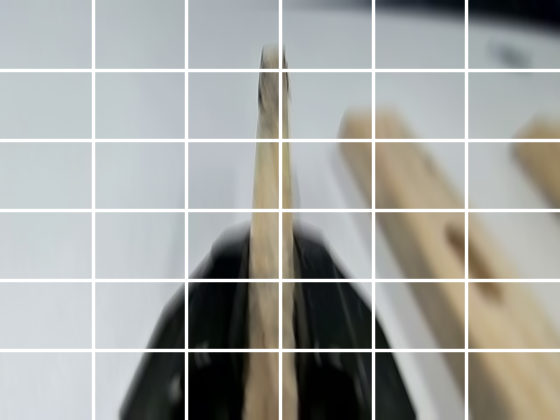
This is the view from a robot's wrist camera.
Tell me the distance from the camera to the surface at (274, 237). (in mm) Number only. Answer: 75
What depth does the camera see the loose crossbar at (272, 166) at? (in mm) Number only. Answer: 89
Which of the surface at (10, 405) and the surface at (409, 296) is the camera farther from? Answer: surface at (409, 296)
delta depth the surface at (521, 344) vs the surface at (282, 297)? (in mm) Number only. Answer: 24
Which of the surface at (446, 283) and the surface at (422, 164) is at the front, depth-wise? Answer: surface at (446, 283)
